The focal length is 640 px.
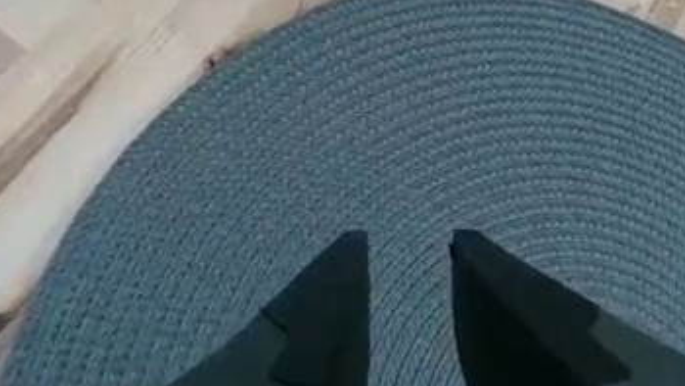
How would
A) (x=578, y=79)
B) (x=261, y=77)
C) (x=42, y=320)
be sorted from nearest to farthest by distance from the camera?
(x=42, y=320) → (x=261, y=77) → (x=578, y=79)

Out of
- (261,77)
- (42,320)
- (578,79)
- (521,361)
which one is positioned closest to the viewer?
(521,361)

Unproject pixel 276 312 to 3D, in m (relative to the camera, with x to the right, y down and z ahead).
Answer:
(-0.008, 0.014, 0.076)

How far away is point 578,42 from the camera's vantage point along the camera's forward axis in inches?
9.61

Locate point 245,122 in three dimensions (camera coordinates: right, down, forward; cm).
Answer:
(-3.1, -2.3, 20.3)

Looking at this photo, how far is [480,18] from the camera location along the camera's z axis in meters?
0.235

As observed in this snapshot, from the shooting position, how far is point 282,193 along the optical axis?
20.1 cm

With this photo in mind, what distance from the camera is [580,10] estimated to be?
0.814 feet

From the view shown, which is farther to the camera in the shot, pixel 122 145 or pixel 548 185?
pixel 548 185

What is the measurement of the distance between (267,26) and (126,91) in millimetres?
52

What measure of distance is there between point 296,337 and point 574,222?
17.8cm

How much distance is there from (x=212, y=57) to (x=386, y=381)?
0.383 feet

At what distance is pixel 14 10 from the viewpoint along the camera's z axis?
0.195 m

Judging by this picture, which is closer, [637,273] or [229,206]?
[229,206]

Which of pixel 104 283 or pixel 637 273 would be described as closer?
pixel 104 283

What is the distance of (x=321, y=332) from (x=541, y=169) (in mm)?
174

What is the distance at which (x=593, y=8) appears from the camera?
25.0cm

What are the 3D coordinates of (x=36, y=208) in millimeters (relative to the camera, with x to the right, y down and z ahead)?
(-88, 4, 183)

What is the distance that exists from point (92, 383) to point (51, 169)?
62 mm

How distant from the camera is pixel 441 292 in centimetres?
20.6

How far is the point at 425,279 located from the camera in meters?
0.205

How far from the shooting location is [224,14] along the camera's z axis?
21.2 cm

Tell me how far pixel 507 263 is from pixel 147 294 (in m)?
0.124
